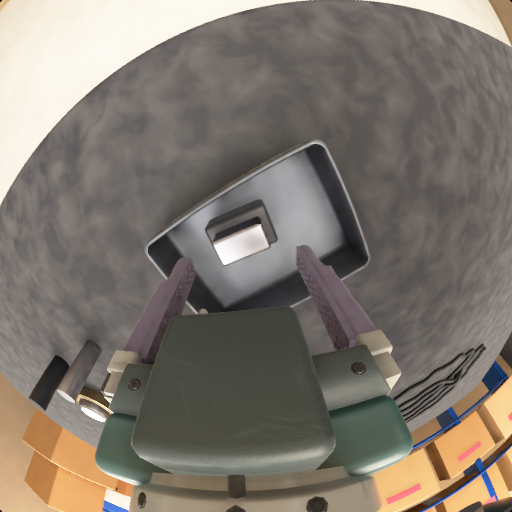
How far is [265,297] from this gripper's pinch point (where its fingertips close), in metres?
0.089

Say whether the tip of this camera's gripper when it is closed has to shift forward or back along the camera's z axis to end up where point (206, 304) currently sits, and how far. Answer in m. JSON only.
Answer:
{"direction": "forward", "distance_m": 0.063}

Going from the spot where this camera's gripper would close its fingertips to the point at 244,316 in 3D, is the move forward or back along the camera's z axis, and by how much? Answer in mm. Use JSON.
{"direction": "back", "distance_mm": 121}

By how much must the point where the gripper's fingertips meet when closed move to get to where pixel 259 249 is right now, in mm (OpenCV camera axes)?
(12, -9, 6)

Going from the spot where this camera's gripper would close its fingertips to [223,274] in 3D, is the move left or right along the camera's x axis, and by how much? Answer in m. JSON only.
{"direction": "left", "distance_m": 0.028}

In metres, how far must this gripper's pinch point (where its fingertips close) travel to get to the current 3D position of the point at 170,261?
0.086

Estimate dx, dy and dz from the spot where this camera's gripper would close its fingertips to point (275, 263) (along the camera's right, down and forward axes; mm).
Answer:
(31, 5, 77)

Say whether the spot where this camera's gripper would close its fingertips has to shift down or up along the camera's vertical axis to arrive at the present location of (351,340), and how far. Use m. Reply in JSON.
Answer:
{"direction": "down", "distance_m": 0.029}

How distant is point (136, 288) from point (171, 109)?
0.721 ft

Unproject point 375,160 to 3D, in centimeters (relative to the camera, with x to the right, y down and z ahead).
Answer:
(13.5, -10.8, 20.4)

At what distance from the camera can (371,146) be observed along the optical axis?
7.77 inches

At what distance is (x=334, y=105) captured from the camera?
179 mm

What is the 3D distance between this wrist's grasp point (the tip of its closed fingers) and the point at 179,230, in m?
0.097

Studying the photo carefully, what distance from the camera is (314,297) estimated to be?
0.403 ft

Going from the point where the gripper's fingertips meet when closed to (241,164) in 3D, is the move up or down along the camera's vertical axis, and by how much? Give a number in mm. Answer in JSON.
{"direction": "up", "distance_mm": 95}

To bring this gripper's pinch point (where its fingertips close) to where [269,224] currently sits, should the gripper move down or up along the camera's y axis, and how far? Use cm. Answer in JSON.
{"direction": "up", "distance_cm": 3.2}

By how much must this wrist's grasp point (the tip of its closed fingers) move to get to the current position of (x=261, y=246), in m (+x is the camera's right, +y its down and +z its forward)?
(0.013, -0.012, 0.005)

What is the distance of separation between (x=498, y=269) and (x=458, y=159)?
368 mm

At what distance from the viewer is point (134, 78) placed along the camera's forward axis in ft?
0.497

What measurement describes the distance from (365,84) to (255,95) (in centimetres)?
12.6
